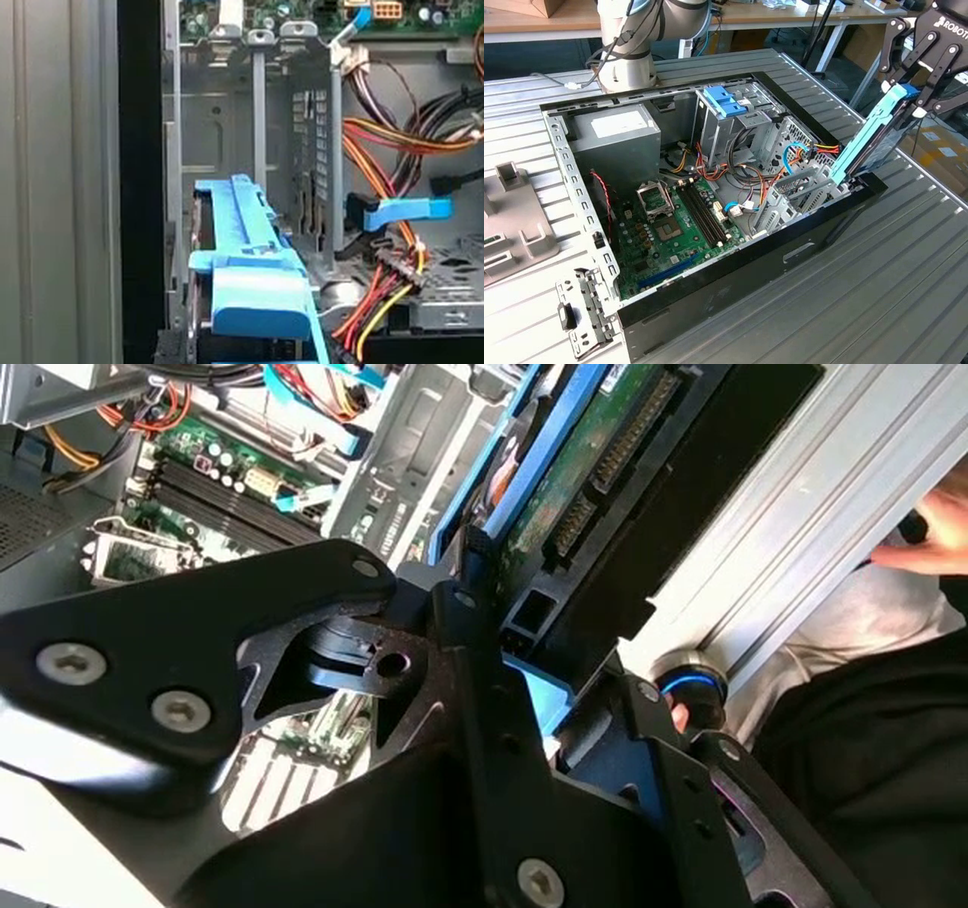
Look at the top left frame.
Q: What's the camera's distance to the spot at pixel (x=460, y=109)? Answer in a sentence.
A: It's roughly 41.6 centimeters from the lens.
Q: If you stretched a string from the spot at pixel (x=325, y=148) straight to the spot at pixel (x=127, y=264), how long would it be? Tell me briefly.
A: Straight line: 11.4 centimeters.
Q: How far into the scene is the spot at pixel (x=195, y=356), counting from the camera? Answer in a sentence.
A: That's 12.5 centimeters.
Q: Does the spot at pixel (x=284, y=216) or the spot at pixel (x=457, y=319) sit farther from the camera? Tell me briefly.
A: Probably the spot at pixel (x=284, y=216).
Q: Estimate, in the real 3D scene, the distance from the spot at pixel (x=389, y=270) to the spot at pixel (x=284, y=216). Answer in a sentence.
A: That's roughly 16.0 centimeters.
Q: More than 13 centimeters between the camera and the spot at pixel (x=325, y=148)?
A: Yes
